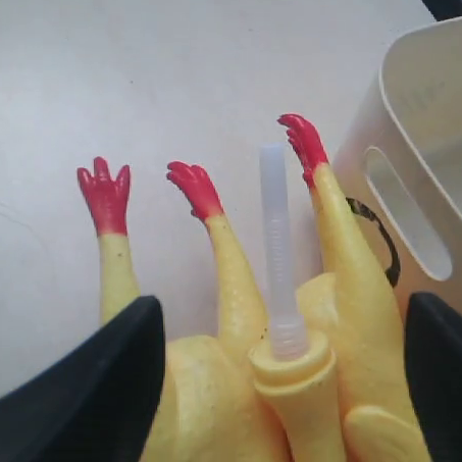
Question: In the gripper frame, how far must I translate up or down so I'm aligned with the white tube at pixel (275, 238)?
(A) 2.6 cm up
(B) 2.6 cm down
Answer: (B)

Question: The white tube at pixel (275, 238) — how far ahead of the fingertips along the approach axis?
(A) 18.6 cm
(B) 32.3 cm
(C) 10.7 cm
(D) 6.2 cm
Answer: (C)

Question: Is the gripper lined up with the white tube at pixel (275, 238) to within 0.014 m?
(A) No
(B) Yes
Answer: (A)

